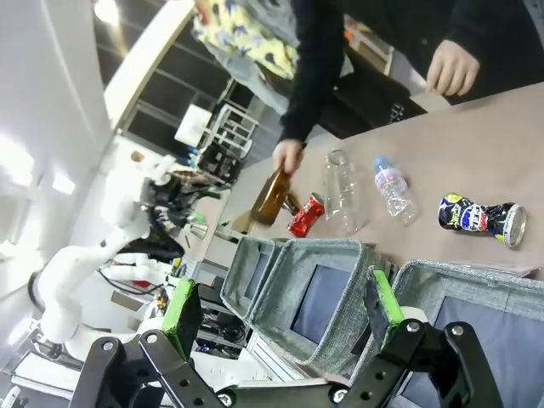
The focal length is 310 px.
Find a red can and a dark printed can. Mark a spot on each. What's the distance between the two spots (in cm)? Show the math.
Red can: pixel (306, 215), depth ≈ 80.9 cm
Dark printed can: pixel (476, 217), depth ≈ 35.3 cm
Difference across the image ≈ 18.4 cm
Depth difference = 80.9 - 35.3 = 45.6 cm
Total distance = √(difference across the image² + depth difference²) = √(18.4² + 45.6²) = 49.2 cm
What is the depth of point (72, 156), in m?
3.67
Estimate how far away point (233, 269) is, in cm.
101.8
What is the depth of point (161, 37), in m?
4.80
